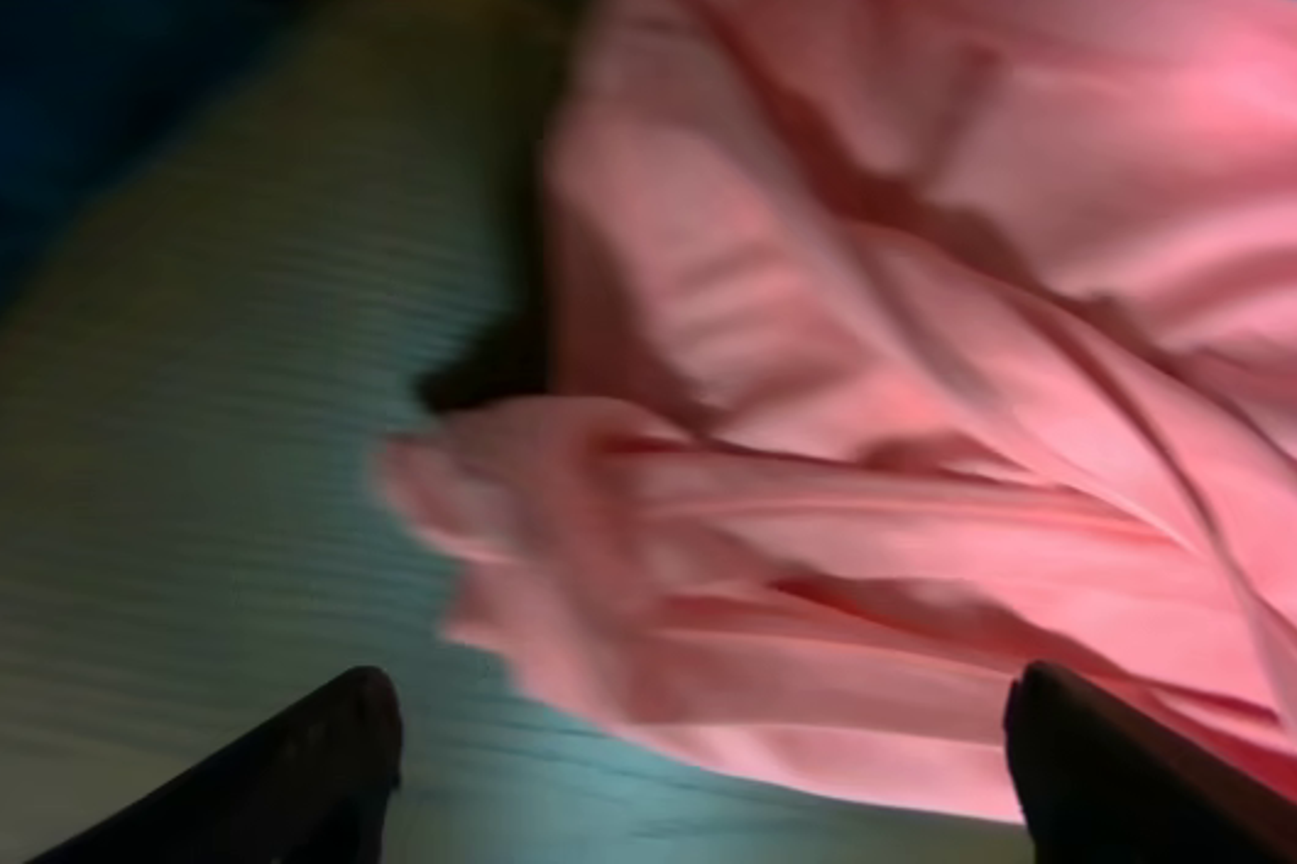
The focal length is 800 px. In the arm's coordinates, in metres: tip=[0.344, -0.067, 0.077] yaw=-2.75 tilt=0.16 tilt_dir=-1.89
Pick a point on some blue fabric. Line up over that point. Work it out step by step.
Blue fabric: pixel (67, 67)
Going straight down, the gripper lands at: (661, 461)
Offset right in the picture ≈ -0.101 m
Offset up in the picture ≈ 0.076 m
Picture right, in the arm's axes = (cos(yaw), sin(yaw)) = (cos(-2.75), sin(-2.75)) = (-0.924, -0.382)
Picture up, in the arm's axes = (-sin(yaw), cos(yaw)) = (0.382, -0.924)
Move = offset right * picture right + offset up * picture up = -0.101 * (-0.924, -0.382) + 0.076 * (0.382, -0.924) = (0.122, -0.032) m
New position = tip + move = (0.344, -0.067) + (0.122, -0.032) = (0.466, -0.099) m
Length of the move = sqrt(0.122^2 + (-0.032)^2) = 0.126 m
Lined up before moving (within 0.02 m)? 0.126 >= 0.02, so no
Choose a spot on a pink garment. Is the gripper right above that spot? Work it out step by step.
Pink garment: pixel (1019, 248)
Going straight down, the gripper lands at: (661, 461)
Offset right in the picture ≈ 0.076 m
Offset up in the picture ≈ 0.044 m
Picture right, in the arm's axes = (cos(yaw), sin(yaw)) = (cos(-2.75), sin(-2.75)) = (-0.924, -0.382)
Picture up, in the arm's axes = (-sin(yaw), cos(yaw)) = (0.382, -0.924)
Move = offset right * picture right + offset up * picture up = 0.076 * (-0.924, -0.382) + 0.044 * (0.382, -0.924) = (-0.053, -0.070) m
New position = tip + move = (0.344, -0.067) + (-0.053, -0.070) = (0.291, -0.137) m
Length of the move = sqrt((-0.053)^2 + (-0.070)^2) = 0.088 m
Lined up (within 0.02 m)? 0.088 >= 0.02, so no
